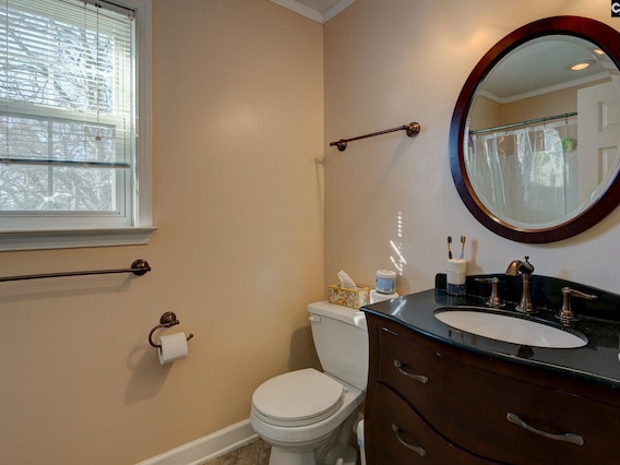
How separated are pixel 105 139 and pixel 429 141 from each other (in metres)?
1.46

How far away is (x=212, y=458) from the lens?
1664mm

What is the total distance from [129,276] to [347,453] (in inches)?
54.0

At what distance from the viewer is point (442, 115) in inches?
59.6

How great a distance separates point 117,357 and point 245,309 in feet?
2.10

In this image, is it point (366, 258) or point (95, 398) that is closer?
point (95, 398)

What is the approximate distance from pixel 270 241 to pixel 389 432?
1.12 meters

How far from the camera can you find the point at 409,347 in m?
1.04

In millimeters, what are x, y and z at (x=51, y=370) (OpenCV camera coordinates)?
(-1038, 554, 1274)

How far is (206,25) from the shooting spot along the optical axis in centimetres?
163

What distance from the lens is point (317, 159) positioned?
82.8 inches

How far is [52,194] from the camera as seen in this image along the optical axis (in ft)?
4.31

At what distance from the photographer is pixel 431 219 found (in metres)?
1.56

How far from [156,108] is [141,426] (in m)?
1.46

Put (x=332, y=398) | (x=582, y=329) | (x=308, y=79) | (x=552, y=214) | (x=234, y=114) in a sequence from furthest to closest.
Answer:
(x=308, y=79)
(x=234, y=114)
(x=332, y=398)
(x=552, y=214)
(x=582, y=329)

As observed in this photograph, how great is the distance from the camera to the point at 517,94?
1.31 meters

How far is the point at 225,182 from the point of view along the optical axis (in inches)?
67.4

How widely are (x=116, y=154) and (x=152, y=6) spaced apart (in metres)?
0.69

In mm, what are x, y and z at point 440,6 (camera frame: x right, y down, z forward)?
(583, -1020, 1512)

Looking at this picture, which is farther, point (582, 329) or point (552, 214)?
point (552, 214)

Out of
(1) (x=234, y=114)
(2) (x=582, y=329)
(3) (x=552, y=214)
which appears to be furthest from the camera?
(1) (x=234, y=114)

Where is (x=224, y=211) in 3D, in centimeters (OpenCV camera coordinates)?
(-45, -11, 171)

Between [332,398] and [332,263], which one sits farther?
[332,263]
